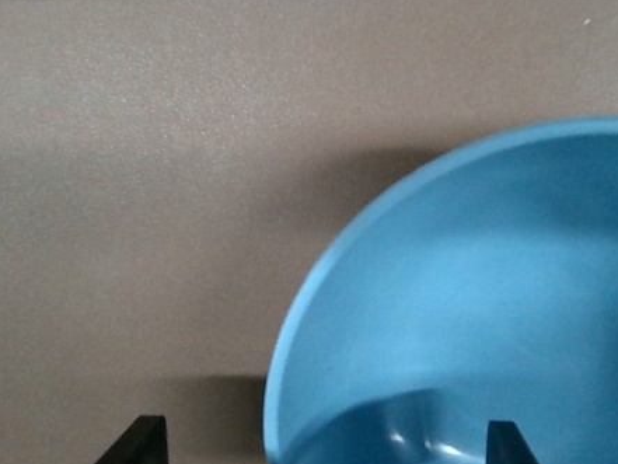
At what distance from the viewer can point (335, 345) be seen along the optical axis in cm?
13.7

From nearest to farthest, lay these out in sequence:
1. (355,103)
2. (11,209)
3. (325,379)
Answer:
(325,379)
(355,103)
(11,209)

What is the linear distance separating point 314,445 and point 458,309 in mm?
57

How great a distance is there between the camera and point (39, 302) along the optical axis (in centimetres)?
18.1

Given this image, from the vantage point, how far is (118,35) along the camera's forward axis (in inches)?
6.40

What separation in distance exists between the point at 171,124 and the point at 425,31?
78 mm

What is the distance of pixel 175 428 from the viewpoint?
0.182 meters

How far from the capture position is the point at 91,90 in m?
0.167

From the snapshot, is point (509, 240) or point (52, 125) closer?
point (509, 240)

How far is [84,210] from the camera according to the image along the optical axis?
17.4cm

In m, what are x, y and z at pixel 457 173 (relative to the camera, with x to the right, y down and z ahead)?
(0.030, -0.012, 0.108)

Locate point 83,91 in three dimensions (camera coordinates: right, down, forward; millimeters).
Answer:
(-66, -41, 167)

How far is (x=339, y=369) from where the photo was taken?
141mm

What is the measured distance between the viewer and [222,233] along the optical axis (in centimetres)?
16.9

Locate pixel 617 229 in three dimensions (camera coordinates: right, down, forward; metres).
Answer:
(0.082, -0.001, 0.137)

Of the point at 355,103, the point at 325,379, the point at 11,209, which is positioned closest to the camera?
the point at 325,379

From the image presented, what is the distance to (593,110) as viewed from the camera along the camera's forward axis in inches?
5.81

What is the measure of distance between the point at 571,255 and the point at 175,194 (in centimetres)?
11.7

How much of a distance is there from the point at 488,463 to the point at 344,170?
0.299 feet

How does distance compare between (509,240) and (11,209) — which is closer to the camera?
(509,240)

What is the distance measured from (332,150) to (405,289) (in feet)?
0.150

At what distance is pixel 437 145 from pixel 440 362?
0.064 meters

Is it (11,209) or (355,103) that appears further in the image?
(11,209)
